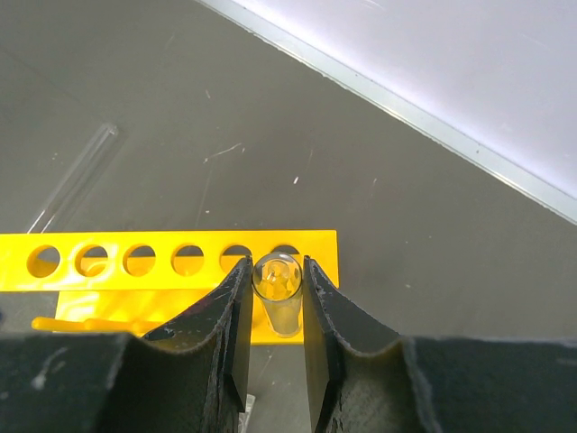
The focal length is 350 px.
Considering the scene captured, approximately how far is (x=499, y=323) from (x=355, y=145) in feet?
0.686

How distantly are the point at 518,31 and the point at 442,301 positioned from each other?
225 mm

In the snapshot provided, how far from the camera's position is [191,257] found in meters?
0.238

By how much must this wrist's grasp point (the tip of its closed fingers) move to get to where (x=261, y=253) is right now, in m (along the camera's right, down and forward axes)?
(-0.014, 0.002, 0.084)

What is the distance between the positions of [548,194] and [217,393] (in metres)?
0.394

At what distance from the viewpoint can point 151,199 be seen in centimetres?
34.0

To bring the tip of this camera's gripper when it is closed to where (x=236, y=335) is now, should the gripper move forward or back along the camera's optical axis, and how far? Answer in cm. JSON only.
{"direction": "back", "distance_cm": 5.9}

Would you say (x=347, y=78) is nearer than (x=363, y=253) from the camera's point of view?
No

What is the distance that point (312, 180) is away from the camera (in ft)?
1.137

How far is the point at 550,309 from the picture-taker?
310mm

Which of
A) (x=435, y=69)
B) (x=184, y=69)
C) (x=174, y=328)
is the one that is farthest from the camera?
(x=184, y=69)

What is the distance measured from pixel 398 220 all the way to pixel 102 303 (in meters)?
0.273

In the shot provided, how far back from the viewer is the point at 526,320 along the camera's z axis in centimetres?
30.7

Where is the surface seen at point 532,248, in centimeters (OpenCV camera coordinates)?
(22.8, 2.7, 32.6)

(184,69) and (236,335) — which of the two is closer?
(236,335)

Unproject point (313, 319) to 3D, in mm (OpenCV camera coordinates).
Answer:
(7, 29, 101)

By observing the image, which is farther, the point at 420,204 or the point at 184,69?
the point at 184,69

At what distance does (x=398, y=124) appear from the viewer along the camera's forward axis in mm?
366

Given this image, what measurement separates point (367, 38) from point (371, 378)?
1.237 feet

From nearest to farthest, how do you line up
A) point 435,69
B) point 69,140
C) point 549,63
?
point 549,63 → point 435,69 → point 69,140

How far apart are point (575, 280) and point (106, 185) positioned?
44.9 centimetres

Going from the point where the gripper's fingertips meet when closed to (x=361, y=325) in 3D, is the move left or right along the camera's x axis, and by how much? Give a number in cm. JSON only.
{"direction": "right", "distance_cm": 2.1}

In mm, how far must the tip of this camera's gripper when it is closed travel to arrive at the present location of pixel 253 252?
87

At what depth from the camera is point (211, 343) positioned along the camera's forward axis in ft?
0.220

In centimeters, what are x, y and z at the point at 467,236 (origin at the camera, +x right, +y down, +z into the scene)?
(16.8, 1.6, 33.0)

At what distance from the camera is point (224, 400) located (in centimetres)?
7.4

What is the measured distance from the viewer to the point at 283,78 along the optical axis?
0.383m
